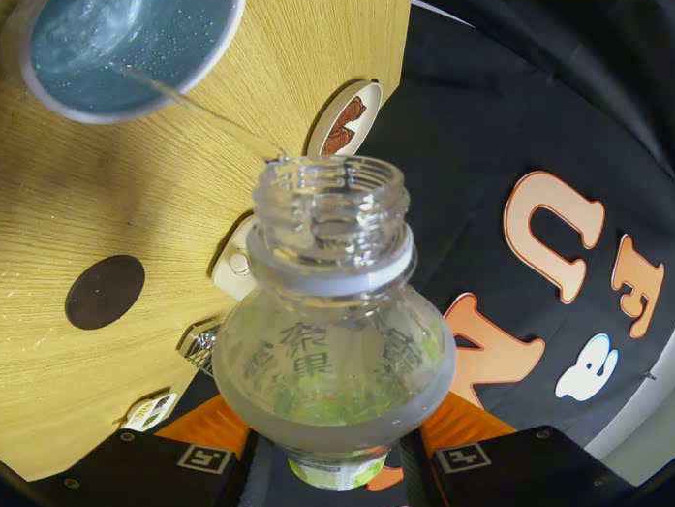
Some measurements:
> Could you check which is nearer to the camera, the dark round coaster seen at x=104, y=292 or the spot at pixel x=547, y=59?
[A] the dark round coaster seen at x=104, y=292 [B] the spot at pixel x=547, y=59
[A] the dark round coaster seen at x=104, y=292
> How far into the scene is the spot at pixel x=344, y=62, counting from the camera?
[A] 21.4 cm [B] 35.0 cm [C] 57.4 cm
[B] 35.0 cm
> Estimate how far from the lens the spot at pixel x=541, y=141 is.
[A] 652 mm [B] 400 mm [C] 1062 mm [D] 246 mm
[A] 652 mm
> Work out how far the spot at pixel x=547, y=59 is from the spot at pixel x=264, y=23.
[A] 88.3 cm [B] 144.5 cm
[A] 88.3 cm
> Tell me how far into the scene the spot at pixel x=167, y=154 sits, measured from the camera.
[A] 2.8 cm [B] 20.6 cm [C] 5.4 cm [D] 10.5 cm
[B] 20.6 cm
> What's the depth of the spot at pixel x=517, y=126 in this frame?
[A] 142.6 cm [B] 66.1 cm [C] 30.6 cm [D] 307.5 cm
[B] 66.1 cm
